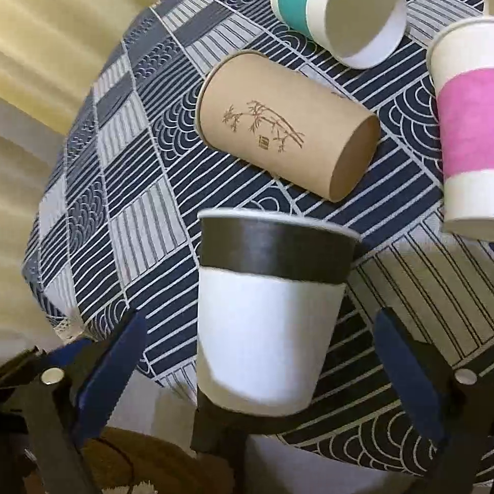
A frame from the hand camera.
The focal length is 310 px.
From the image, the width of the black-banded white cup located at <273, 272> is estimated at 58 millimeters.
